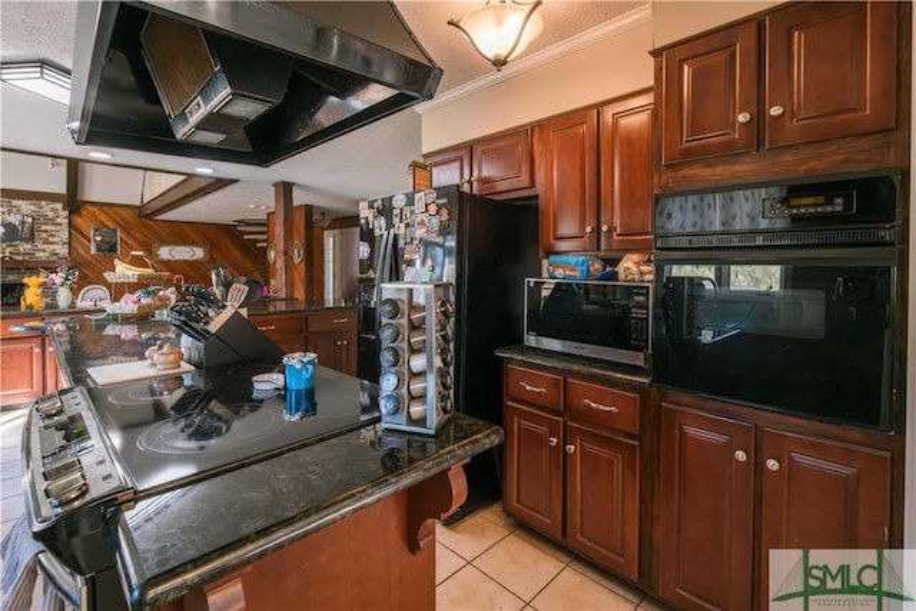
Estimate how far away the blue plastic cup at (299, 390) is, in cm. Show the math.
Edge pixels: (298, 352), (301, 419)
Actual size ≈ 19.8 cm
Size in pixels = sqrt((301 - 298)^2 + (419 - 352)^2) = 67 px
Focal length ≈ 430 px
Distance from the camera = focal length * actual size / size in pixels = 430 * 19.8 / 67 = 127.1 cm
